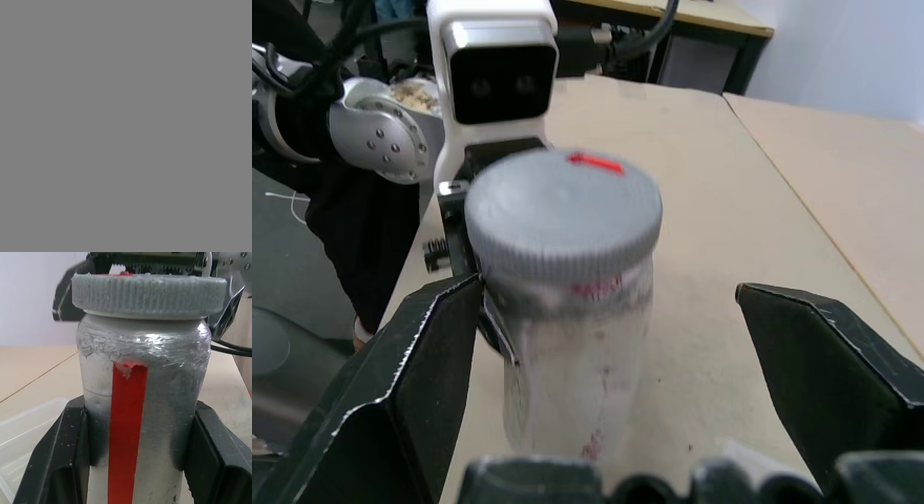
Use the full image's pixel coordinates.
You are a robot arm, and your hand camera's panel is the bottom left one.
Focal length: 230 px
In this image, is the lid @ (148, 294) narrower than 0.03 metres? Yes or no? Yes.
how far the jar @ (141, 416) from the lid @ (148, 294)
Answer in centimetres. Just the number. 3.4
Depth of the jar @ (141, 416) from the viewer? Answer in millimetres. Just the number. 67
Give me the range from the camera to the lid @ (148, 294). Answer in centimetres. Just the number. 5.8
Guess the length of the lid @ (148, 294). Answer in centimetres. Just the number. 4.3
